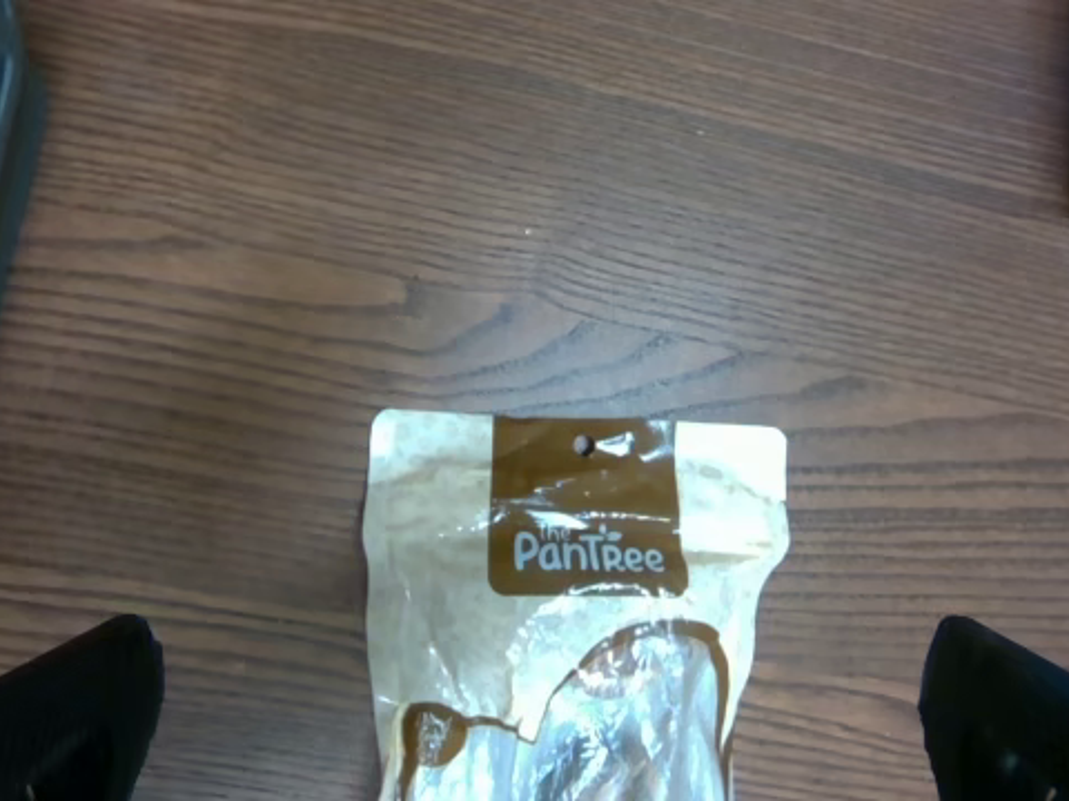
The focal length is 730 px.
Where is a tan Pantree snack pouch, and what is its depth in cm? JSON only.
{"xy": [575, 537], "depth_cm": 25.2}
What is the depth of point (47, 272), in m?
0.248
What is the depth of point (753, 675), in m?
0.280
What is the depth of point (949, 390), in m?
0.298
